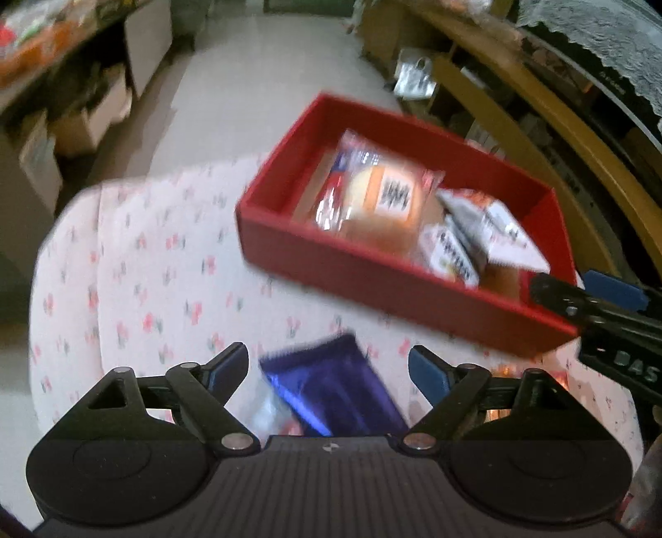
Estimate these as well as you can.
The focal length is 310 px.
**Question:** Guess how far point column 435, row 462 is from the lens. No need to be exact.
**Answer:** Looks like 0.05 meters.

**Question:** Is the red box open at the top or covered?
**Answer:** Open at the top

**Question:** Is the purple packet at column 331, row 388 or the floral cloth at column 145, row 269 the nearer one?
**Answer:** The purple packet is closer to the camera.

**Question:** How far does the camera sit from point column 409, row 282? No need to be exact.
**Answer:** It's roughly 0.20 meters from the lens.

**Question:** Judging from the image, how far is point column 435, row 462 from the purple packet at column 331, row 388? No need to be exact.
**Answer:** About 0.14 meters apart.

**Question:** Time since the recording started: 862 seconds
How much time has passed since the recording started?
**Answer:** 862 seconds

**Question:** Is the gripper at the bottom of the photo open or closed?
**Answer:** The gripper is open.

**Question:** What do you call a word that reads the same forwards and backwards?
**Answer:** A palindrome

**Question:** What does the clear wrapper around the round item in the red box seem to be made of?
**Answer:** It seems to be made of thin, transparent plastic.

